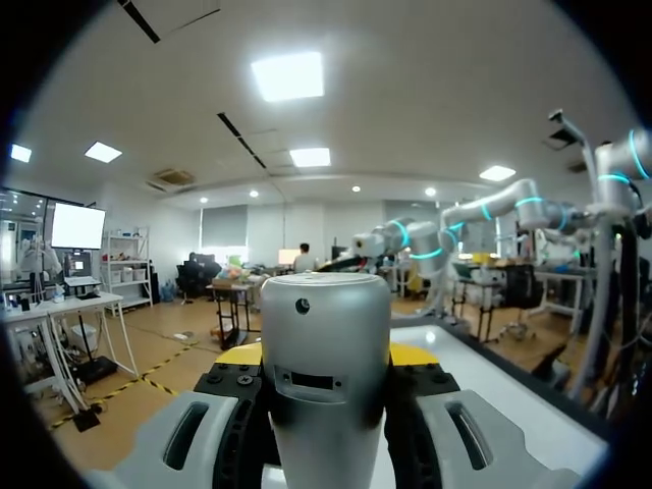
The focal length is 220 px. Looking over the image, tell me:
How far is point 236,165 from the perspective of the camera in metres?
3.29

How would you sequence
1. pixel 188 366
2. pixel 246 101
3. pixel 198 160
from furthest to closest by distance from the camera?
pixel 198 160
pixel 246 101
pixel 188 366

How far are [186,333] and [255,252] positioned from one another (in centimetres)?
302.9

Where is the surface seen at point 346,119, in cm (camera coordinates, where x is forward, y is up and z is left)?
(225.8, 159.9, -19.2)

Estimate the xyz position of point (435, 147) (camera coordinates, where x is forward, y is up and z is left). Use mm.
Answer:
(2738, 1598, -1593)

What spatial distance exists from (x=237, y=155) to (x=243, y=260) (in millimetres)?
2832

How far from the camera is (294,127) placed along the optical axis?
239.9 centimetres

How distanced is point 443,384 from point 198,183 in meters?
4.96

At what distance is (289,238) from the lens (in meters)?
5.26

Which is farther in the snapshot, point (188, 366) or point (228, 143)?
point (228, 143)

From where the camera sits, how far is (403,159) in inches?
129.55

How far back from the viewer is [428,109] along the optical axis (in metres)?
1.89

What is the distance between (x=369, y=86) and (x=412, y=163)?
209.4cm

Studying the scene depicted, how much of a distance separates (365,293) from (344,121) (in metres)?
2.76

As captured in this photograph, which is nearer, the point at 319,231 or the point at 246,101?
the point at 246,101

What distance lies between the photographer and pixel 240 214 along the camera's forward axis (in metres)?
5.14

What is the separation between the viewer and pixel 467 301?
3.57 meters

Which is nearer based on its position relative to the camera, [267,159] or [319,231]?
[267,159]

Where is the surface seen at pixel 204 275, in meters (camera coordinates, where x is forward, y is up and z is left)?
(4.771, -0.598, 3.199)

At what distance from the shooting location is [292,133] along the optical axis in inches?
99.87

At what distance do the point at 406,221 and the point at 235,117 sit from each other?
2369mm

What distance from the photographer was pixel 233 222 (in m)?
5.11

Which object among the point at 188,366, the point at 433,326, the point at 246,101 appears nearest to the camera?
the point at 433,326
